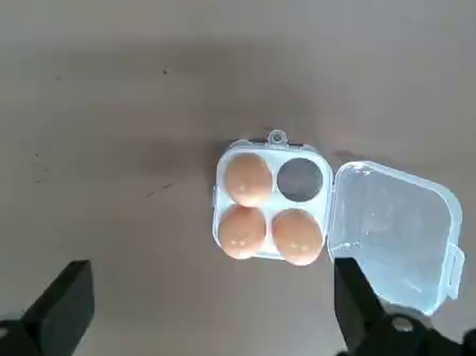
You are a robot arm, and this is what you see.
The tan egg near (297,238) is positioned to the gripper's right.
The separation between the fingertips and the tan-orange egg near (249,179) measures nineteen centimetres.
The fingertips would come level with the tan egg near (297,238) after a forward move of nineteen centimetres.
